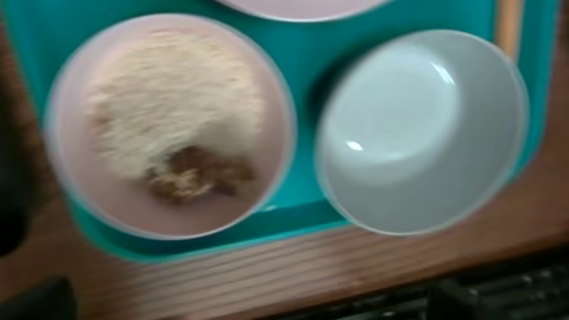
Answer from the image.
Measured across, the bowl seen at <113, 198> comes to twelve centimetres.
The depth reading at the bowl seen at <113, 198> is twenty-four centimetres.
